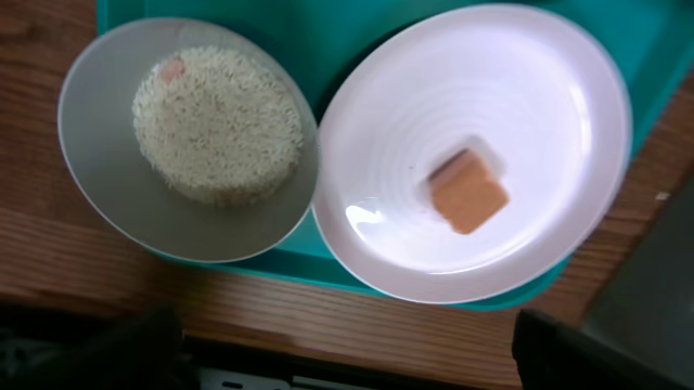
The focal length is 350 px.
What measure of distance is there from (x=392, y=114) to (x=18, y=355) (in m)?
0.303

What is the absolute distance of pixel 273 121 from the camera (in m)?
0.200

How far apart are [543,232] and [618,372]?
0.650 feet

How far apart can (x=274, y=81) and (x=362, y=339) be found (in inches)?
8.37

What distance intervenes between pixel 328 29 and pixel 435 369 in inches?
11.27

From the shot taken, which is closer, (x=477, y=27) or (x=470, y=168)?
(x=477, y=27)

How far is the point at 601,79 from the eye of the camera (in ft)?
0.619

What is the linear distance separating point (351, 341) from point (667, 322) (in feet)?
0.724

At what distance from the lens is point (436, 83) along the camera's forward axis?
196 millimetres

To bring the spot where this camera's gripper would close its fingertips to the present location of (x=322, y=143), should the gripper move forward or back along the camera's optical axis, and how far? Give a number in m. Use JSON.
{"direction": "forward", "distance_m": 0.103}

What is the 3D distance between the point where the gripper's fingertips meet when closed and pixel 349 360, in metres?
0.231

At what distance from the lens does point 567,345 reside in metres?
0.074

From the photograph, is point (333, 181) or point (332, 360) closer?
point (333, 181)

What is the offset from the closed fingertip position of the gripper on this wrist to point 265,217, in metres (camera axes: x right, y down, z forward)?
(-0.048, -0.021, 0.112)

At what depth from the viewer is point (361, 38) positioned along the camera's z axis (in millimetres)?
187

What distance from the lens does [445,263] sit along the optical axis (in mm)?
253

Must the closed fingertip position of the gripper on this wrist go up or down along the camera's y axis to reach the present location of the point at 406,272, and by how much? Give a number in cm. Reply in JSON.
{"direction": "down", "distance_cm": 2.0}

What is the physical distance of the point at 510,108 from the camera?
0.673ft

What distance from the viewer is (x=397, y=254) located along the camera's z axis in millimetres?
247

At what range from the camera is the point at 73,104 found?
0.503ft

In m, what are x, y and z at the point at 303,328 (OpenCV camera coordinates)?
(-0.036, 0.106, 0.281)

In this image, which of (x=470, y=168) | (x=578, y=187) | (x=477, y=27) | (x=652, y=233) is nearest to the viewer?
(x=477, y=27)

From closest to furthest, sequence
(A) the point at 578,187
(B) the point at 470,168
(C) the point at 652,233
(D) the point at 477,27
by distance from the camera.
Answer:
(D) the point at 477,27 → (B) the point at 470,168 → (A) the point at 578,187 → (C) the point at 652,233

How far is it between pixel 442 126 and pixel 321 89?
7.4 centimetres

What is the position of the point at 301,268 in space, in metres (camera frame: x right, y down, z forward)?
(-0.031, 0.049, 0.241)

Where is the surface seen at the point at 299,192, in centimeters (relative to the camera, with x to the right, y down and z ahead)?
(-2.6, -0.2, 19.3)

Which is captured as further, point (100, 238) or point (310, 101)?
point (100, 238)
